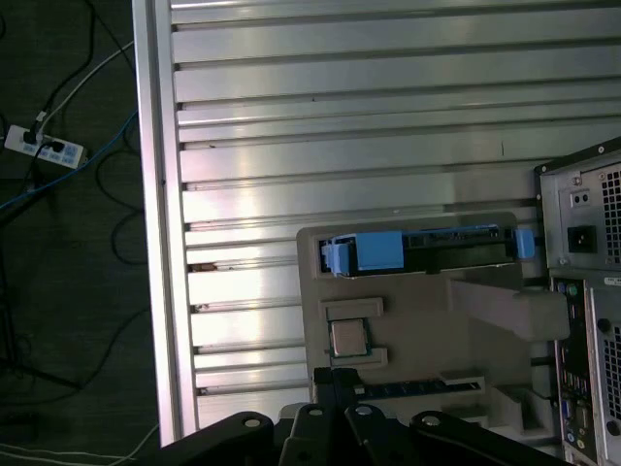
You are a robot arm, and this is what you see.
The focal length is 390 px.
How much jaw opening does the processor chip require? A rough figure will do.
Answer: Best guess: 0.03 meters.
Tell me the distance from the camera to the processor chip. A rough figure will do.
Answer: About 0.36 meters.
